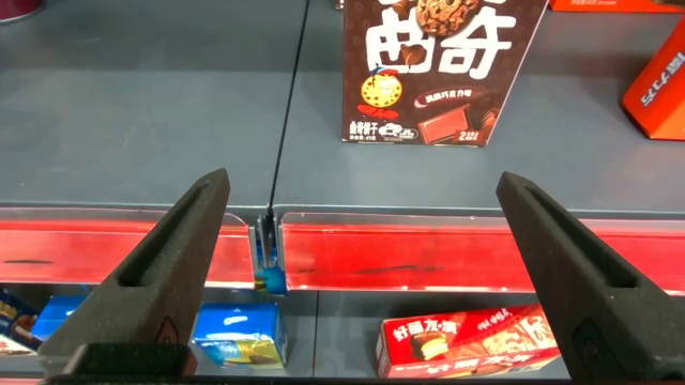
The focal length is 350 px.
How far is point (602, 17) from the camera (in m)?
0.361
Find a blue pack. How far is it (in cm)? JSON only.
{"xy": [241, 332], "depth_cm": 48.4}
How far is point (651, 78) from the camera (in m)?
0.250
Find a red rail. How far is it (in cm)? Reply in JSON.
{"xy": [429, 257], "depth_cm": 22.5}
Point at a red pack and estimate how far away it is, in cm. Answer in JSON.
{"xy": [470, 337], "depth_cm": 48.6}
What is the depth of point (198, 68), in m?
0.293
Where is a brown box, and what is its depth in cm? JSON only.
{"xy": [435, 70], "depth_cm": 21.1}
